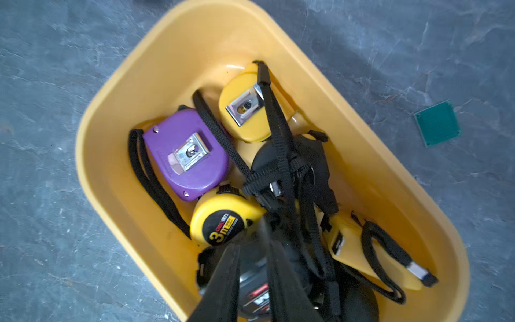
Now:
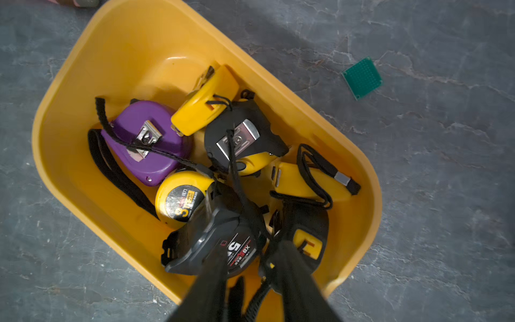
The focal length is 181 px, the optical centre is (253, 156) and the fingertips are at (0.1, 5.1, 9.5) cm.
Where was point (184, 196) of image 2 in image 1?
[223, 221]
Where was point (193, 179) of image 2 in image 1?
[236, 204]
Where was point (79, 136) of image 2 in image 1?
[121, 134]
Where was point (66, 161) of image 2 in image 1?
[104, 163]
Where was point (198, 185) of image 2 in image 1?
[241, 212]
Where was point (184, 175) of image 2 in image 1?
[227, 199]
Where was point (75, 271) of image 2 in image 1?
[90, 268]
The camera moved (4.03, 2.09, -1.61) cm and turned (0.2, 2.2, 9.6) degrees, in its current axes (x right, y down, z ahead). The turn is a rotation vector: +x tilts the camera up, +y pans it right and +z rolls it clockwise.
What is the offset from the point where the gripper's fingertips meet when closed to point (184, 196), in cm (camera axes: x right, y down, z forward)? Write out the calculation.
Same point in image 1: (223, 221)
Lens distortion: small
Without the rotation = (223, 221) rotated by (-0.2, -2.2, -9.6) degrees = (227, 227)
Parallax in x = 227 - 184 = 43 px
Pixels from centre = 227 - 253 = -26 px
Depth = (focal length · move right - pixels from centre · move ahead) / parallax = (181 · 4.03 - (-26) · (-1.61)) / 43 = (729.43 - 41.86) / 43 = 687.57 / 43 = 16.0 cm
Right of the camera ≈ -6.1 cm
Down from the camera ≈ 3.3 cm
From the fingertips = (right, down, depth) - fingertips = (-6.1, 3.3, 16.0) - (0.1, 5.1, 9.5) = (-6.2, -1.8, 6.5) cm
Would closing now pinch that exact spot? no
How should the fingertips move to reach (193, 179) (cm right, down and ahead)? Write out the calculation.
Same point in image 1: (236, 204)
Lens distortion: small
Without the rotation = (236, 204) rotated by (-0.2, -2.2, -9.6) degrees = (237, 208)
Parallax in x = 237 - 193 = 44 px
Pixels from centre = 237 - 253 = -16 px
Depth = (focal length · move right - pixels from centre · move ahead) / parallax = (181 · 4.03 - (-16) · (-1.61)) / 44 = (729.43 - 25.76) / 44 = 703.67 / 44 = 16.0 cm
Right of the camera = (x - centre x) · depth / focal length = (193 - 253) · 16.0 / 181 = -5.3 cm
Down from the camera = (y - centre y) · depth / focal length = (179 - 156) · 16.0 / 181 = 2.0 cm
From the fingertips = (right, down, depth) - fingertips = (-5.3, 2.0, 16.0) - (0.1, 5.1, 9.5) = (-5.4, -3.1, 6.5) cm
Would closing now pinch that exact spot? no
